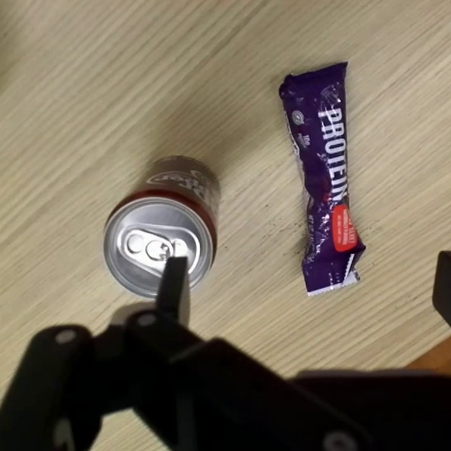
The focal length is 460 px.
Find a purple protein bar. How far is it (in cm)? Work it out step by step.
Position in the image: (323, 170)
Edges: (312, 70), (333, 289)
Size in the image = sqrt((333 - 312)^2 + (289 - 70)^2) = 220 px
Real size ≈ 14.5 cm
Distance = focal length * real size / size in the image = 460 * 14.5 / 220 = 30.3 cm
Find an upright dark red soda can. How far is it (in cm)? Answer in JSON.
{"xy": [153, 244], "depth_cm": 22.2}
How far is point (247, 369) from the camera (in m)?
0.088
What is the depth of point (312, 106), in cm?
28.0
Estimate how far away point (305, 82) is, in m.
0.279
